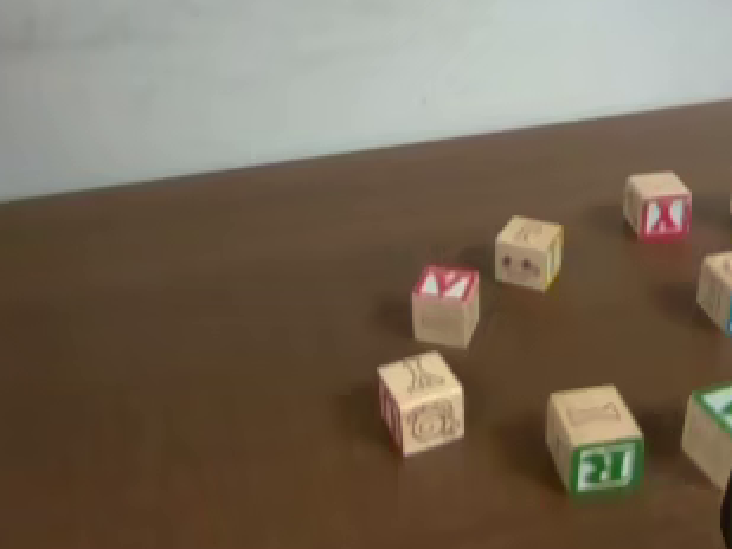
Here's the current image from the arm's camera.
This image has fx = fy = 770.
Q: what is distance of the surface at (x=302, y=162) to the camera
[A] 25 in
[B] 49 in
A: A
Q: what is distance of the surface at (x=690, y=249) to the camera
[A] 19 in
[B] 35 in
[C] 65 in
A: A
Q: what is distance of the surface at (x=48, y=524) to the camera
[A] 8 in
[B] 13 in
[C] 33 in
[D] 21 in
A: B
Q: what is distance of the surface at (x=730, y=95) to the camera
[A] 41 in
[B] 26 in
A: B
Q: what is distance of the surface at (x=1, y=498) to the camera
[A] 14 in
[B] 9 in
[C] 33 in
[D] 21 in
A: A
Q: what is distance of the surface at (x=136, y=486) to the camera
[A] 9 in
[B] 35 in
[C] 14 in
[D] 22 in
A: C
Q: The surface at (x=309, y=41) is how far from the camera?
[A] 36 in
[B] 56 in
[C] 23 in
A: C
Q: Tell me how far it is between the surface at (x=302, y=162) and the surface at (x=690, y=249).
[A] 4 in
[B] 12 in
[C] 22 in
[D] 7 in
A: B
